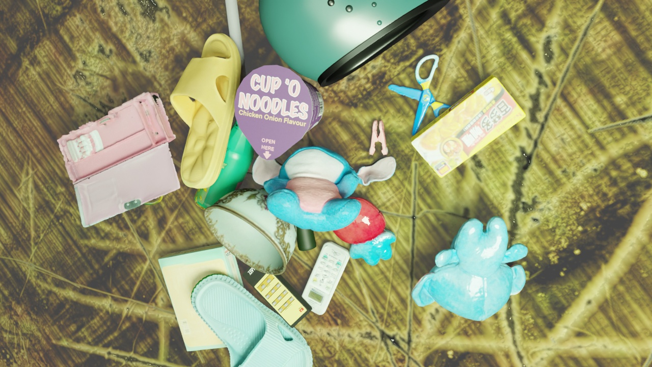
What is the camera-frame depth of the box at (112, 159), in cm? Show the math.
Edge pixels: (69, 179), (175, 135)
True size parallel to the image plane ≈ 20.0 cm
Apparent size = √((175 − 69)² + (179 − 135)²) = 115 px
Focal length ≈ 470 px
Depth = focal length × true size ÷ apparent size = 470 × 20.0 ÷ 115 = 81.7 cm
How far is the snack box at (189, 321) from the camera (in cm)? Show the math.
Edge pixels: (194, 249), (222, 347)
True size parallel to the image plane ≈ 19.4 cm
Apparent size = √((222 − 194)² + (347 − 249)²) = 102 px
Depth = focal length × true size ÷ apparent size = 470 × 19.4 ÷ 102 = 89.4 cm
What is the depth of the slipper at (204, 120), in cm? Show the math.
Edge pixels: (215, 33), (189, 187)
True size parallel to the image plane ≈ 25.4 cm
Apparent size = √((215 − 189)² + (187 − 33)²) = 156 px
Depth = focal length × true size ÷ apparent size = 470 × 25.4 ÷ 156 = 76.5 cm
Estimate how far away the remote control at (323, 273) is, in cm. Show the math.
Edge pixels: (341, 246), (311, 311)
True size parallel to the image plane ≈ 12.6 cm
Apparent size = √((341 − 311)² + (311 − 246)²) = 72 px
Depth = focal length × true size ÷ apparent size = 470 × 12.6 ÷ 72 = 82.2 cm
